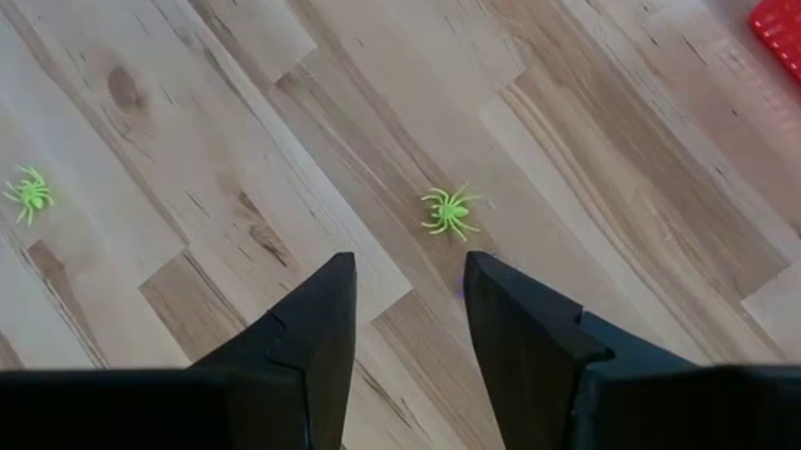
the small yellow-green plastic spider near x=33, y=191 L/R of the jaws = left
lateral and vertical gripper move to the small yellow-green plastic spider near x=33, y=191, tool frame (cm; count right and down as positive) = -22, 5
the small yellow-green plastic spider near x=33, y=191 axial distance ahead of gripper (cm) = 17
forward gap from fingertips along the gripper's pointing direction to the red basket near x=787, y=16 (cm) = 15
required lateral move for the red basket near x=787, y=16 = right
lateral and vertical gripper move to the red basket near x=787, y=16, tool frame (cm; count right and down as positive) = 20, -6
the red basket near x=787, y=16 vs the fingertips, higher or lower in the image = higher
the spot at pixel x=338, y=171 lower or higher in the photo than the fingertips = higher
